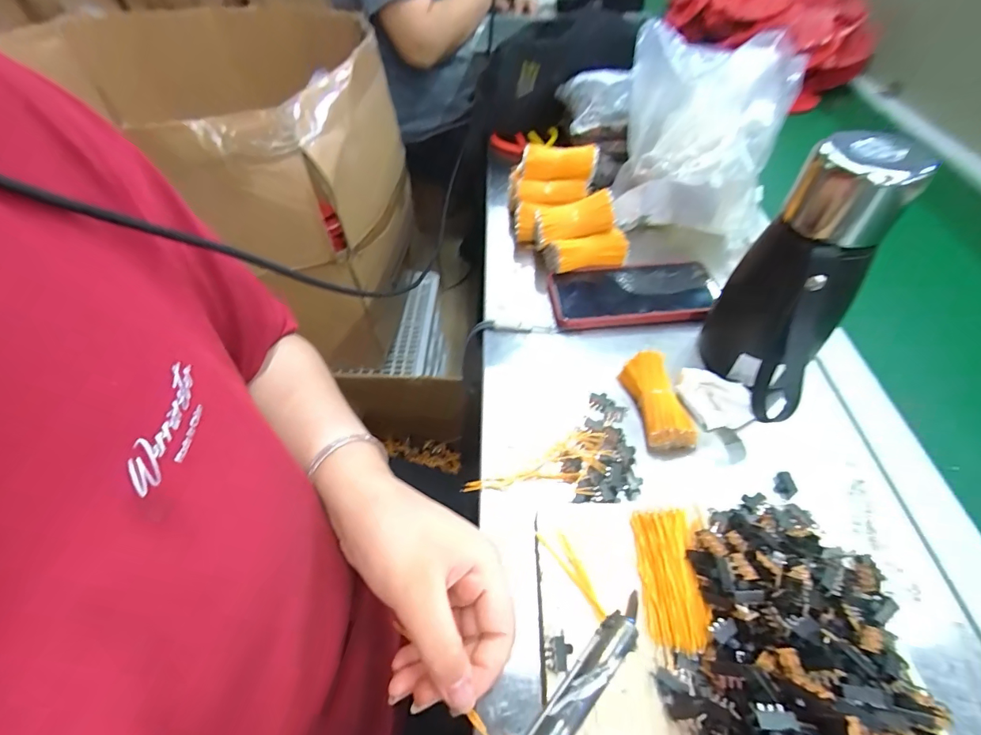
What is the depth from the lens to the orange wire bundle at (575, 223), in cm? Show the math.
Opposite edges: (535, 230), (613, 209)
Actual span across the view ≈ 8.6 cm
Span in pixels = √((613 - 535)² + (230 - 209)²) = 81 px
Focal length ≈ 440 px
Depth = focal length · actual span / span in pixels = 440 · 8.6 / 81 = 46.7 cm
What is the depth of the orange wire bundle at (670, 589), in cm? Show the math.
Opposite edges: (658, 509), (684, 653)
Actual span across the view ≈ 8.9 cm
Span in pixels = √((684 - 658)² + (653 - 509)²) = 146 px
Depth = focal length · actual span / span in pixels = 440 · 8.9 / 146 = 26.8 cm
